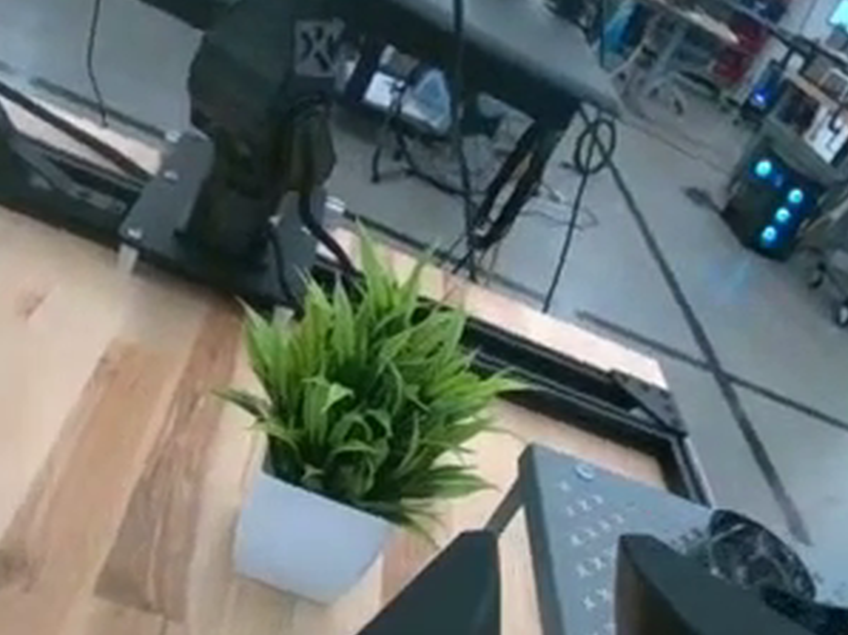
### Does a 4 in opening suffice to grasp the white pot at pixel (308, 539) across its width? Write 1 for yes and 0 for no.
1

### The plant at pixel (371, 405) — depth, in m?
0.385 m

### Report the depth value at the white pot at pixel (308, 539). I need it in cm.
42.3 cm

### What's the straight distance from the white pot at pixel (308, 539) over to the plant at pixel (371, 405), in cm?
7.8 cm

